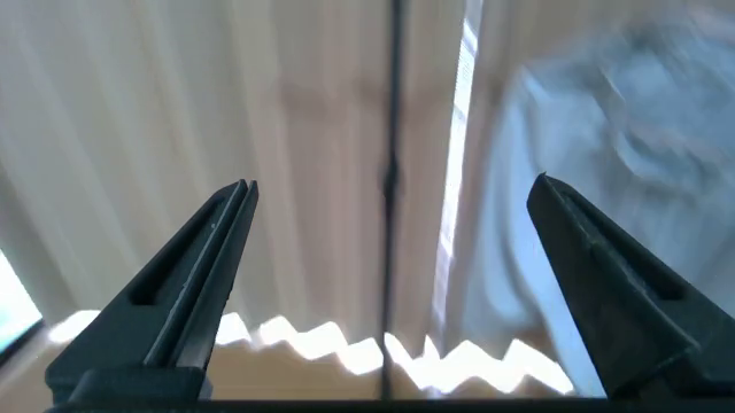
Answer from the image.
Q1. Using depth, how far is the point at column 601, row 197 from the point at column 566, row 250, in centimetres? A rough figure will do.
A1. 39

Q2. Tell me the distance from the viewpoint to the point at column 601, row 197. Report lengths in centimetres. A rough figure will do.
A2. 44

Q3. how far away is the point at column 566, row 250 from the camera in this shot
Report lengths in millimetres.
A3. 119

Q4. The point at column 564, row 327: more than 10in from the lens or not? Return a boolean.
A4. true

